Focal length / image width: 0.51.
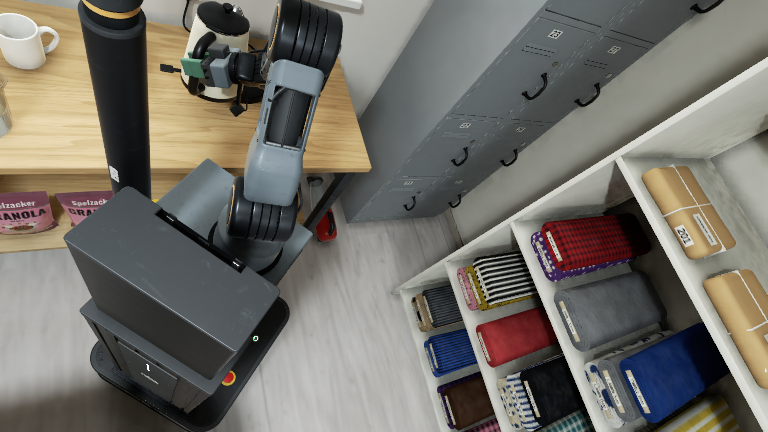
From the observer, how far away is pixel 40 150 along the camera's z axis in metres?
0.896

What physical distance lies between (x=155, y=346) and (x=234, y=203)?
0.274 metres

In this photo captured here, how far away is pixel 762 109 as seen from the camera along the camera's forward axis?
1.006 meters

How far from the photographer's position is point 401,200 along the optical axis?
2.011 meters

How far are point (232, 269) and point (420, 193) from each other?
155.5cm

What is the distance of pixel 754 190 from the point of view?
48.16 inches

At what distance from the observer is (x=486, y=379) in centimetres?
150.7

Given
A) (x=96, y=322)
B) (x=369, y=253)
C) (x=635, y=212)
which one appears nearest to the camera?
(x=96, y=322)

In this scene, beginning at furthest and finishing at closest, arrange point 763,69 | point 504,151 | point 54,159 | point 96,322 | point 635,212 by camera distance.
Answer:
1. point 504,151
2. point 635,212
3. point 54,159
4. point 763,69
5. point 96,322

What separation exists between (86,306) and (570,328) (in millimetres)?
1202

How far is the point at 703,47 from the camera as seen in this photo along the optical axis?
1.310 metres

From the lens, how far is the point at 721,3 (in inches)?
49.75

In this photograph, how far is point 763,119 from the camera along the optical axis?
1.083 meters

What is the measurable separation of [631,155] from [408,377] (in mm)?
1365

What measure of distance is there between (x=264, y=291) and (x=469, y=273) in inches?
46.60

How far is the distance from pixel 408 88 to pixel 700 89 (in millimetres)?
982

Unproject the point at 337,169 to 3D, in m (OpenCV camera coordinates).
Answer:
(-0.145, -0.145, 1.253)

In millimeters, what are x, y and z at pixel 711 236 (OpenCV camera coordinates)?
(777, 49, 953)

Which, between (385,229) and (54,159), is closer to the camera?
(54,159)

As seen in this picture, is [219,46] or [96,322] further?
[219,46]

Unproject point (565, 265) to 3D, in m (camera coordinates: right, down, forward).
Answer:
(0.549, 0.150, 1.216)

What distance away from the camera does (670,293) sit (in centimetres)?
143.8
